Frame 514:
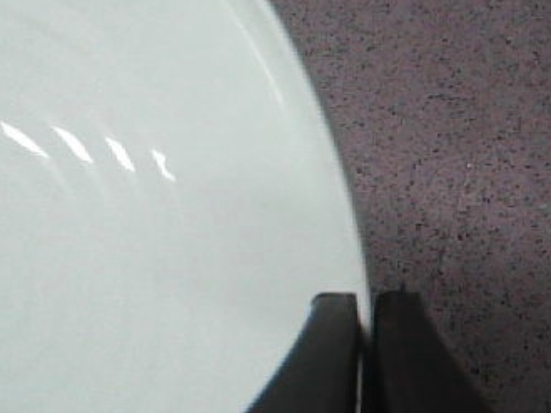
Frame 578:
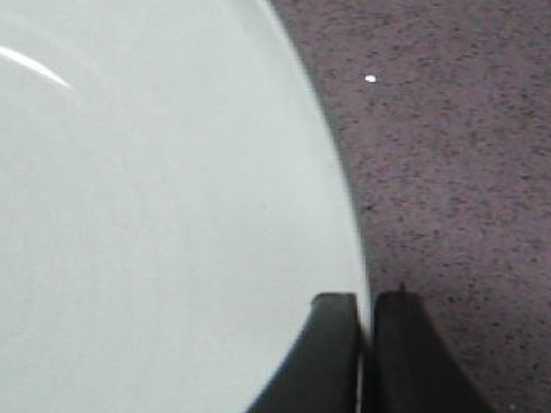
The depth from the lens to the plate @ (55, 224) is 17.4 centimeters.
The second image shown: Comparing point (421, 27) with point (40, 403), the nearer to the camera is point (40, 403).
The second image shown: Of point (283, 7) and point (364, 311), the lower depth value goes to point (364, 311).
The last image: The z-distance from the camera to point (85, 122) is 16.9 centimeters.
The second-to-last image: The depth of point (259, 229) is 16.1 centimeters.
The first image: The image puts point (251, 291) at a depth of 16.2 centimeters.
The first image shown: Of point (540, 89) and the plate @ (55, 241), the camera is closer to the plate @ (55, 241).
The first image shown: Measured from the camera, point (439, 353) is 9.5 centimeters away.
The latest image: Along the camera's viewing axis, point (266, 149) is 16.0 centimeters out.
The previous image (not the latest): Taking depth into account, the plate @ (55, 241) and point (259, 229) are 4.4 centimeters apart.
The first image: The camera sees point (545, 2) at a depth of 45.7 centimeters.
